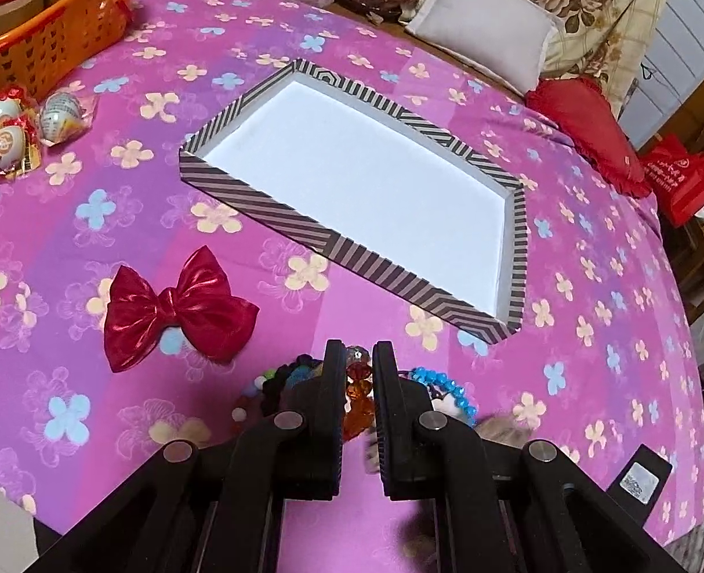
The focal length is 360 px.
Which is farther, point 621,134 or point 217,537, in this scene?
point 621,134

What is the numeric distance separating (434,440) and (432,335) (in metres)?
0.230

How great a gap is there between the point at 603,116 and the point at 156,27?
1.058 m

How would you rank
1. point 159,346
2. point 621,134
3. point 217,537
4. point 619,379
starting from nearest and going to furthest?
1. point 217,537
2. point 159,346
3. point 619,379
4. point 621,134

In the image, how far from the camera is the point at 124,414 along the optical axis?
0.614 feet

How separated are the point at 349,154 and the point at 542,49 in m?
0.904

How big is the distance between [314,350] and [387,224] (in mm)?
146

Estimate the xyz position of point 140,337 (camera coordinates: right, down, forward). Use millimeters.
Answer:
(-138, 34, 203)

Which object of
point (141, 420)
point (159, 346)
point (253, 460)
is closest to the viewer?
point (253, 460)

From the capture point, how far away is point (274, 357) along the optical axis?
0.244 meters

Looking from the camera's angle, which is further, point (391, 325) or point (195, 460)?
point (391, 325)

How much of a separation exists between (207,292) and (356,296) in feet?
0.393

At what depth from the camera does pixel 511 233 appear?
0.382m

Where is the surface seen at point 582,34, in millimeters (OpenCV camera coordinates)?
(718, -769, 727)

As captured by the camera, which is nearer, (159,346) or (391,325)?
(159,346)

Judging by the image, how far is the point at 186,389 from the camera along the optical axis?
0.211 meters

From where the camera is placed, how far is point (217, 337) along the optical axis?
215 millimetres

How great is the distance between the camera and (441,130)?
394 millimetres

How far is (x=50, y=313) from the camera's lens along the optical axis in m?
0.191

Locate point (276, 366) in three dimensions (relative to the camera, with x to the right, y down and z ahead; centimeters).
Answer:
(-5.3, 5.6, 24.1)

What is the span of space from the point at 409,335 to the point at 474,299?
8.7 cm

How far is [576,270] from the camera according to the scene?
432 millimetres

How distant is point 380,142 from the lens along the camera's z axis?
394 millimetres
